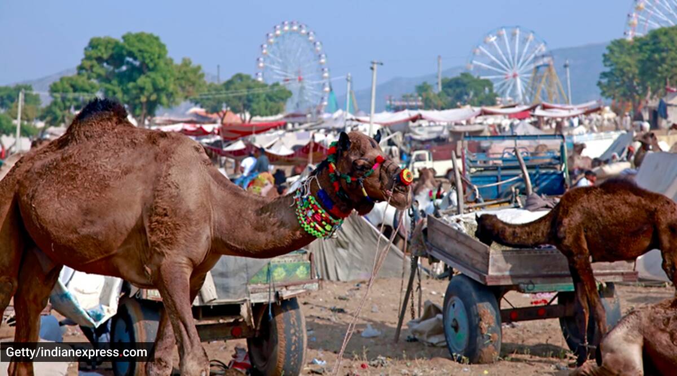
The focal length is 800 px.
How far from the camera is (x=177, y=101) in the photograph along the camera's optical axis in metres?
64.6

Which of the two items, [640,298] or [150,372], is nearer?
[150,372]

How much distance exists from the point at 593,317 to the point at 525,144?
24.8 m

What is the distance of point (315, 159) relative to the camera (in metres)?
27.4

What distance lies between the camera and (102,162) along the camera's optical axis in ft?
17.4

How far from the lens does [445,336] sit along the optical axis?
8.59 metres

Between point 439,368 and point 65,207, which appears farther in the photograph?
point 439,368

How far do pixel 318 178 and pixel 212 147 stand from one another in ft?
92.1

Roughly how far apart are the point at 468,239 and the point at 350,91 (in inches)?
1535

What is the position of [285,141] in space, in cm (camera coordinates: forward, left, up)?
(3806, 251, 223)

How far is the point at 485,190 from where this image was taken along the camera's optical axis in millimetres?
13422

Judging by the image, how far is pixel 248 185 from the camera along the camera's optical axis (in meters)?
15.2

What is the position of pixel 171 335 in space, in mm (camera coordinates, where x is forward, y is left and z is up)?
(5484, 1142, -1013)

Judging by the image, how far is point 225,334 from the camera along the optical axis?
7.43m

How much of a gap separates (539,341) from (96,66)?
186 ft

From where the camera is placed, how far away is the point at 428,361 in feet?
27.4

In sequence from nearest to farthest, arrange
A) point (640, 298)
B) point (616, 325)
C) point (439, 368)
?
point (616, 325) → point (439, 368) → point (640, 298)

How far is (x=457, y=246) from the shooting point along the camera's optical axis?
27.6ft

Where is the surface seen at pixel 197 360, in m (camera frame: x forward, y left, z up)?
(4.74, 0.83, -1.02)

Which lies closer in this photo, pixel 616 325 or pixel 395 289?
pixel 616 325

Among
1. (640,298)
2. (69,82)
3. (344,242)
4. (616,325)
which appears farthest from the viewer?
(69,82)

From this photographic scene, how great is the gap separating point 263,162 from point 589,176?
10.9 m

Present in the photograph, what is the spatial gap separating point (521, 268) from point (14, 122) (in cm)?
7077
